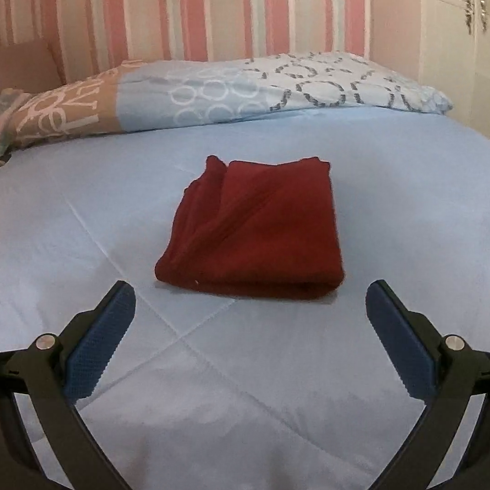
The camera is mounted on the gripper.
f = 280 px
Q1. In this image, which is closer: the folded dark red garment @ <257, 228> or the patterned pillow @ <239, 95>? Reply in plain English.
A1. Checking the folded dark red garment @ <257, 228> against the patterned pillow @ <239, 95>, the one with less depth is the folded dark red garment.

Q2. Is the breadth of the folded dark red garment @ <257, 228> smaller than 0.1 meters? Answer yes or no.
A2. no

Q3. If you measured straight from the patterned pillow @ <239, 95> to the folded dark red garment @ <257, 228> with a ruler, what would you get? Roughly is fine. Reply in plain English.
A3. The segment joining the patterned pillow @ <239, 95> and the folded dark red garment @ <257, 228> has a length of 63 centimeters.

